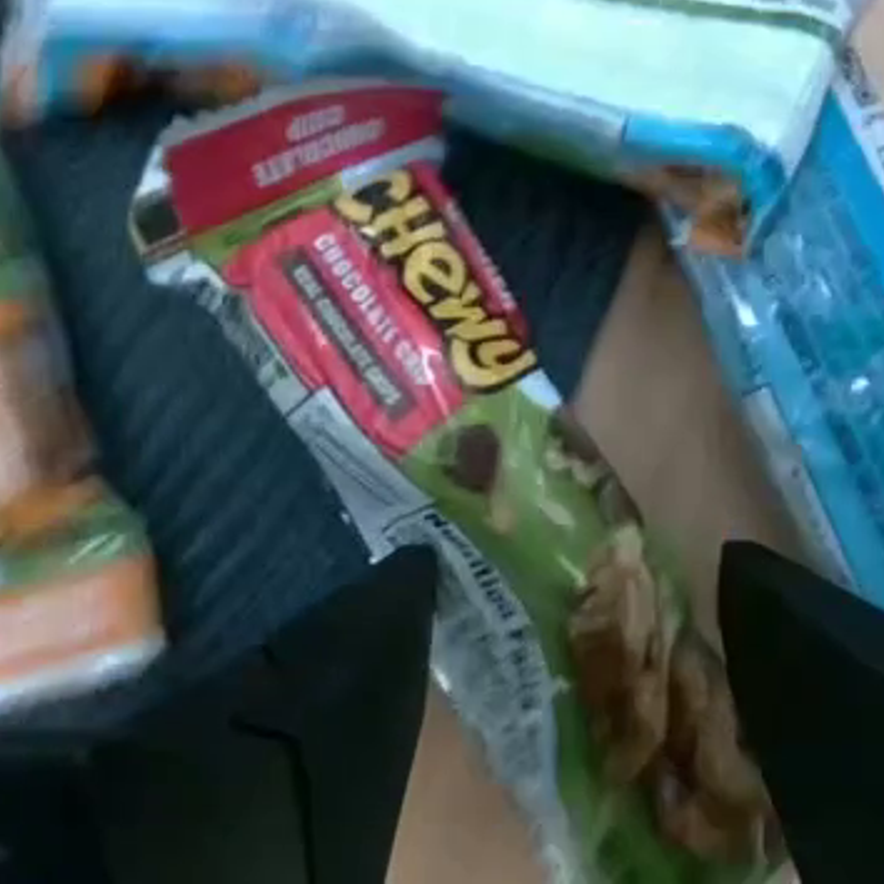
which way to nudge the arm for the green-red Chewy bar at column 463, row 473, left or right
Reply in plain English.
=> With respect to the fingers, the green-red Chewy bar at column 463, row 473 is located on the left.
At what distance from the camera does the green-red Chewy bar at column 463, row 473 appear? Reply in plain English.
=> The depth of the green-red Chewy bar at column 463, row 473 is 9.5 cm.
